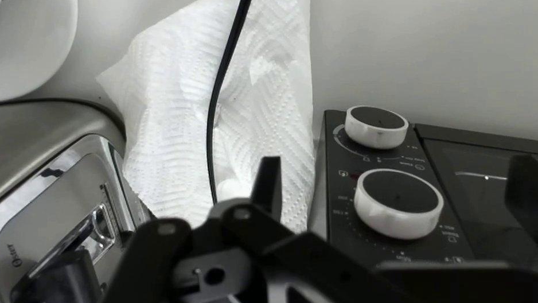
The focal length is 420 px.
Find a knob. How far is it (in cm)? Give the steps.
Position in the image: (397, 201)
Edges: (355, 192), (439, 216)
Size in pixels = √((439 − 355)² + (216 − 192)²) = 87 px
Actual size ≈ 4.0 cm
Depth = focal length × actual size / size in pixels = 420 × 4.0 / 87 = 19.3 cm
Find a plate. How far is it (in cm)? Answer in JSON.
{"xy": [15, 54], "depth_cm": 32.4}
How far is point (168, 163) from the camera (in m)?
0.34
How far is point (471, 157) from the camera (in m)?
0.29
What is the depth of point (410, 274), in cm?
9.3
